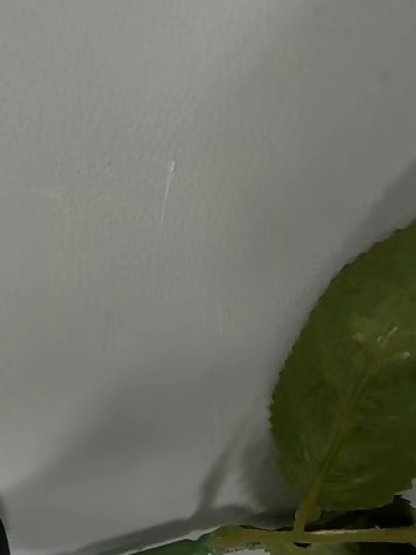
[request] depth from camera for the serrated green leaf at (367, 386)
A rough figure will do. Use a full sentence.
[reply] The distance between the lens and the serrated green leaf at (367, 386) is 0.08 meters.
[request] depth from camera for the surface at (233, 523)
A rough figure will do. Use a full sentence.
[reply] The distance between the lens and the surface at (233, 523) is 0.11 meters.
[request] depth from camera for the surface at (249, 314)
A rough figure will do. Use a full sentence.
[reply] The distance between the lens and the surface at (249, 314) is 0.08 meters.
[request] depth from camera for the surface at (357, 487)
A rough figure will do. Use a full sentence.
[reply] The distance between the lens and the surface at (357, 487) is 0.09 meters.
